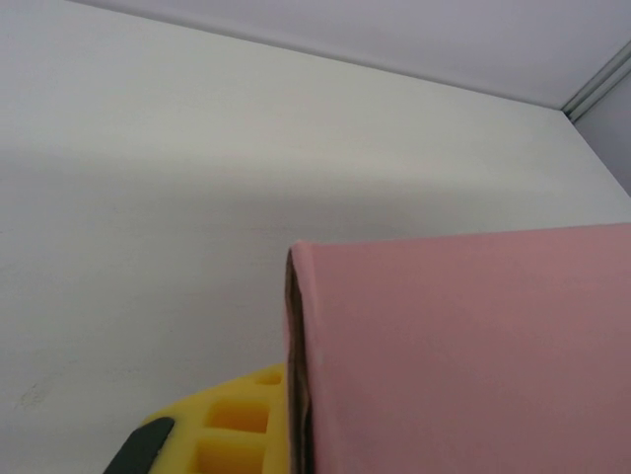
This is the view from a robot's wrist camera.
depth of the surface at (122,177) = 0.292 metres.
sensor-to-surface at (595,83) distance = 0.636 metres.
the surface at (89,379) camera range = 0.211 metres.
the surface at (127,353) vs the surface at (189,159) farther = The surface at (189,159).
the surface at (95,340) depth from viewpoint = 0.223 metres.
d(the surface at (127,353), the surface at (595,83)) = 0.779 metres.
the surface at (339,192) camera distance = 0.364 metres.
